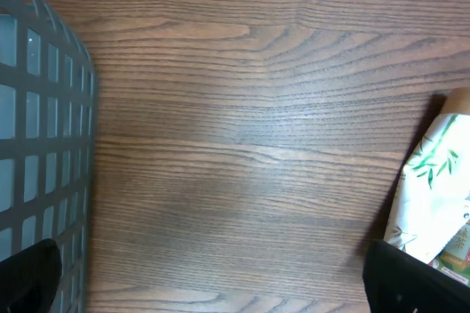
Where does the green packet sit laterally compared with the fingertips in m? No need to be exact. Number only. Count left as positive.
-0.24
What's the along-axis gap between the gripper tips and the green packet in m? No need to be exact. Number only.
0.12
